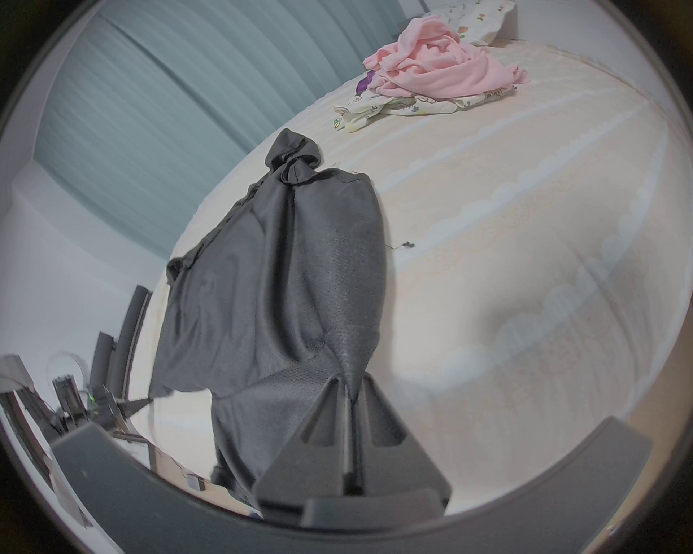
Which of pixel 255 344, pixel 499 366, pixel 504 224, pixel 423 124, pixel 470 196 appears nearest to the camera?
pixel 499 366

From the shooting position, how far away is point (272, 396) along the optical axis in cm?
10.9

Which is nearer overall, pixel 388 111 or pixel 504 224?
pixel 504 224

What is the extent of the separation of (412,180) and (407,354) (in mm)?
138

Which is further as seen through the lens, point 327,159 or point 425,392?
point 327,159

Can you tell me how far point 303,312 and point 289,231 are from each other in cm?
10.0

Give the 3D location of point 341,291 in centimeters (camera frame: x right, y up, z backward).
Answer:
(-0.3, -0.9, -11.0)

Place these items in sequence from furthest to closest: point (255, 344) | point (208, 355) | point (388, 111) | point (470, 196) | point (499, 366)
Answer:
point (388, 111), point (208, 355), point (255, 344), point (470, 196), point (499, 366)

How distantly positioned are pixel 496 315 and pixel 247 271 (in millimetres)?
213

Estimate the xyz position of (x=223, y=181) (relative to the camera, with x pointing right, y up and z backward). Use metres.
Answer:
(-0.730, 0.570, -0.917)

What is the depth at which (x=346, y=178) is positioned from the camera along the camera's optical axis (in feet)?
0.57

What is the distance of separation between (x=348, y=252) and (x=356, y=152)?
0.18m

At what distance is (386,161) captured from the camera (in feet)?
0.58

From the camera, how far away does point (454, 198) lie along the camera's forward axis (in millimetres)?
117

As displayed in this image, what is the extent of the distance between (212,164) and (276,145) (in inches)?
59.50

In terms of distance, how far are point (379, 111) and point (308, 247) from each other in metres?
0.27

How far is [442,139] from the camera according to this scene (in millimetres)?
151

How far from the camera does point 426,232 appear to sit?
0.12 meters

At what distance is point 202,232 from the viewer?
518 mm

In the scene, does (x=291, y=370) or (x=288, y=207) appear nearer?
(x=291, y=370)

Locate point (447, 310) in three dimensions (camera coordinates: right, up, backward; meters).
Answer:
(0.052, -0.017, -0.088)

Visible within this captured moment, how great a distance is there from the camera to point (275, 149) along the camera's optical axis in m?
0.28

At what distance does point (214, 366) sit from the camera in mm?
146
